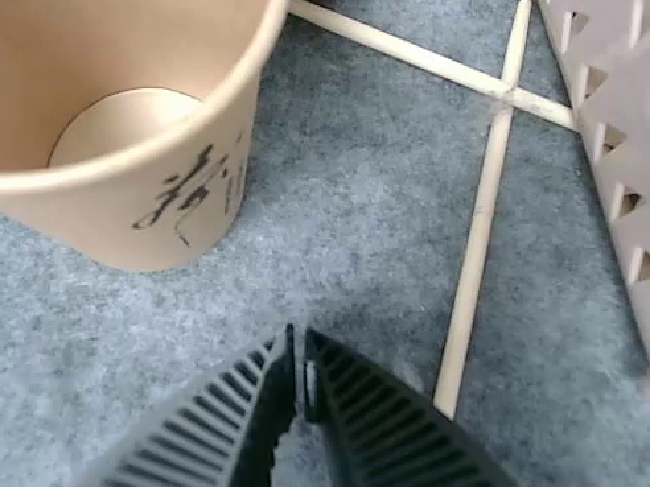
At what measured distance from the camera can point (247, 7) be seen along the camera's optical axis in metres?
0.119

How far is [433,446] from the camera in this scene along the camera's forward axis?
0.295ft

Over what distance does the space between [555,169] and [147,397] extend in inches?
5.22

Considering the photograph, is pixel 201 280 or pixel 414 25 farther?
pixel 414 25

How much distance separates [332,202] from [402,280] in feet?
0.099

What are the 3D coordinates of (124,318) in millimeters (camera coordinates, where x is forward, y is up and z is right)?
(160, -20, -53)

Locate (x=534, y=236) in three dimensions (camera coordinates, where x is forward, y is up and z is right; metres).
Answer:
(0.172, 0.002, 0.061)

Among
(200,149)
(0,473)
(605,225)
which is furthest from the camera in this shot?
(605,225)

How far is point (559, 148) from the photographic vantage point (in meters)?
0.180

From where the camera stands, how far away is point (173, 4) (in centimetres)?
14.0

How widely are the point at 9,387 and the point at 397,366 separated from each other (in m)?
0.099

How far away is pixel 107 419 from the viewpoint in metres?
0.153

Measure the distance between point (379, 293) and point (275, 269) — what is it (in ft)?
0.098

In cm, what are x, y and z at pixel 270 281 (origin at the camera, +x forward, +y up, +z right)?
(16.5, -1.1, -1.5)

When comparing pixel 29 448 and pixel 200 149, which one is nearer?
pixel 200 149

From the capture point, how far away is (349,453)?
3.52 inches

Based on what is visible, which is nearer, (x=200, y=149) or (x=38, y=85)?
(x=200, y=149)

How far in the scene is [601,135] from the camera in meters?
0.163

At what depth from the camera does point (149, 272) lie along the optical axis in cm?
16.4

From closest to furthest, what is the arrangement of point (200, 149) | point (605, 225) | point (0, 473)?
point (200, 149) < point (0, 473) < point (605, 225)

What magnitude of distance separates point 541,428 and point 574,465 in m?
0.012

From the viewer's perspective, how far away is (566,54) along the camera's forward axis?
178 mm

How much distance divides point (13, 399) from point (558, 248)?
15.2 cm
